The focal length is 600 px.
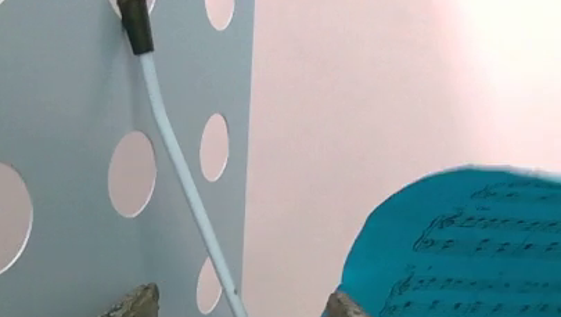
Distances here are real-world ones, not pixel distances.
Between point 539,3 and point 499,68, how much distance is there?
7.0 cm

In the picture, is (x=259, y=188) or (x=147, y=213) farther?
(x=259, y=188)

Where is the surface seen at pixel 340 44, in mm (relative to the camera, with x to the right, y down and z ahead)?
(69, -130, 720)

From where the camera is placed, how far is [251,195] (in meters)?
0.79

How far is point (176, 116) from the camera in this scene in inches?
6.09

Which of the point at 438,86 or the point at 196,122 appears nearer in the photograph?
the point at 196,122

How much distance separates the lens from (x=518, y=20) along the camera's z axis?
0.63 m

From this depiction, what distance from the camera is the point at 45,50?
0.11 m

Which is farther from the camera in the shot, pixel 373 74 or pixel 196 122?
pixel 373 74

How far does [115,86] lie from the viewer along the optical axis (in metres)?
0.13

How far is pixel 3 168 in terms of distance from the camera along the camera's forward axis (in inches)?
4.06

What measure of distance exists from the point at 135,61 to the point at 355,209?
23.78 inches

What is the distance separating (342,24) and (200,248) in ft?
1.90

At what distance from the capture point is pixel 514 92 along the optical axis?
63.1 centimetres

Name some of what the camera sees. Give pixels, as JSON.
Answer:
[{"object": "thin wire page holder", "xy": [205, 227]}]

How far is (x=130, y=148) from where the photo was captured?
137 mm

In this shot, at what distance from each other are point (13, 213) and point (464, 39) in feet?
2.01

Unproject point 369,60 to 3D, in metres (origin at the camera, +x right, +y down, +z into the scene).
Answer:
(0.101, -0.110, 0.704)
